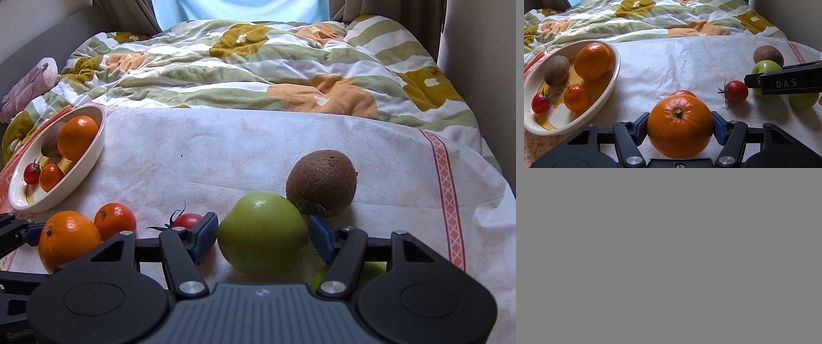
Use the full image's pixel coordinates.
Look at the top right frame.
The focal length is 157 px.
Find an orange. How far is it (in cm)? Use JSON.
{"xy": [679, 128], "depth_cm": 10.8}
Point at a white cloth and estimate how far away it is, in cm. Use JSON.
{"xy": [683, 64], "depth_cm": 26.0}
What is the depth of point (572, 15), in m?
0.905
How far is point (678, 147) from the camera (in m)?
0.108
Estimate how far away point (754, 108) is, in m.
0.199
